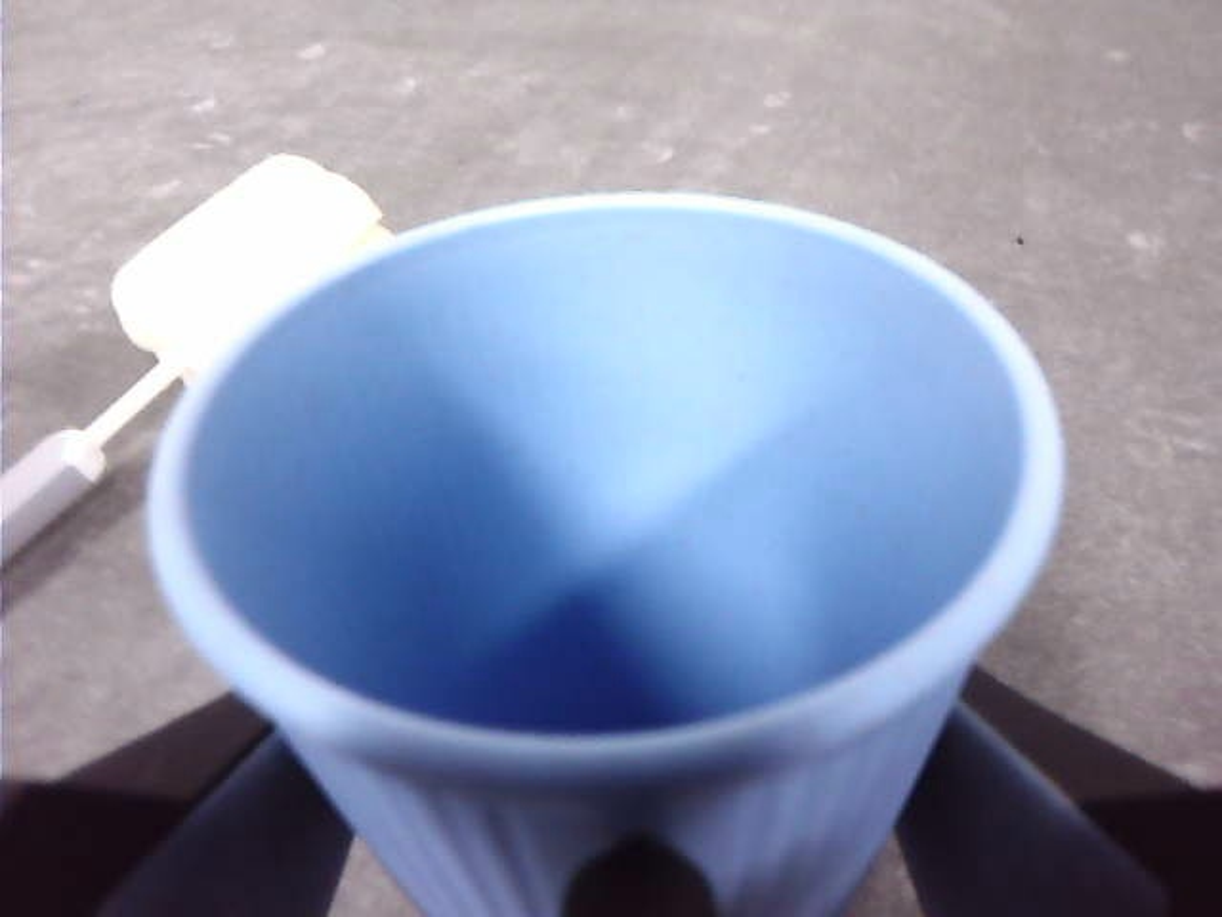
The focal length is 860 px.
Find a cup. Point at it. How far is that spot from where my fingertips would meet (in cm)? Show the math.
Where the fingertips would meet: pixel (625, 621), depth ≈ 13.4 cm
Cup: pixel (608, 526), depth ≈ 12.6 cm
Forward = object depth − fingertip depth = 12.6 − 13.4 = -0.8 cm
Right of the fingertips ≈ -0.3 cm
Down from the fingertips ≈ -1.6 cm
Distance = √(forward² + right² + down²) = √((-0.8)² + (-0.3)² + (-1.6)²) = 1.8 cm
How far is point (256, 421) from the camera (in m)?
0.085
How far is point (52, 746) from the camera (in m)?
0.197
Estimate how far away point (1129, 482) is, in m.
0.223
